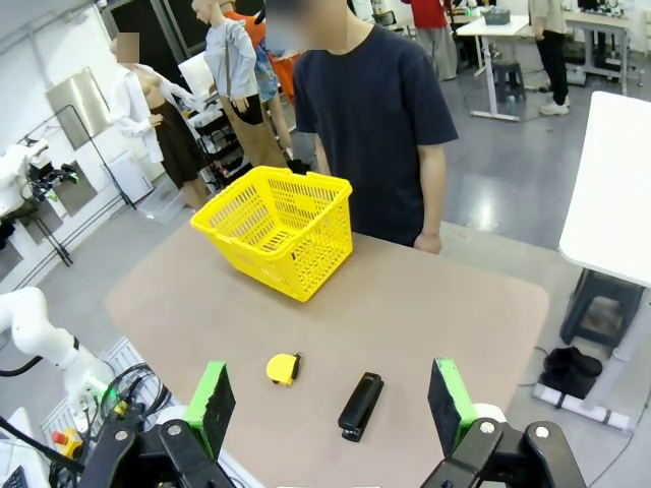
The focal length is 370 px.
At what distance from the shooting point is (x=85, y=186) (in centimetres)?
362.7

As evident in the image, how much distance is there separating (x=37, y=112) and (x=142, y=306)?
344.8 centimetres

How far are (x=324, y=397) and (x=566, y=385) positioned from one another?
1036mm

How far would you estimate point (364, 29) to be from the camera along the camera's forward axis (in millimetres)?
693

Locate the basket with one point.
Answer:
[279, 229]

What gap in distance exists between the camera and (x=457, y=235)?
2021mm

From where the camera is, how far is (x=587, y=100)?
8.413 feet

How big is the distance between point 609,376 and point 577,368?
24.8cm

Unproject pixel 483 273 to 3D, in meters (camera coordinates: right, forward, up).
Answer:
(0.340, 0.720, -0.038)

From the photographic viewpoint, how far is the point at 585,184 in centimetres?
72.9

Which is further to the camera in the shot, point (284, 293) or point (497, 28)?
point (497, 28)

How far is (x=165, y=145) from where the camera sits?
8.009ft

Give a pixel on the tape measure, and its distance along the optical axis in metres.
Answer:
(281,368), 0.704 metres

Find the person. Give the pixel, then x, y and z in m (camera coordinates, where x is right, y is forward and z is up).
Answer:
(377, 112), at (0.125, 0.757, 0.310)

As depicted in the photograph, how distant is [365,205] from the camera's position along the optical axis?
3.135ft

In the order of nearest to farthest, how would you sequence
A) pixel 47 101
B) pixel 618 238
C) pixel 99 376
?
pixel 618 238, pixel 99 376, pixel 47 101

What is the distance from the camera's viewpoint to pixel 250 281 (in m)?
1.034

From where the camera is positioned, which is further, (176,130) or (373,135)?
(176,130)

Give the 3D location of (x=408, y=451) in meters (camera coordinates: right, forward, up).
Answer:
(0.144, 0.534, -0.319)

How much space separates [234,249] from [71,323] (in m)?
2.711
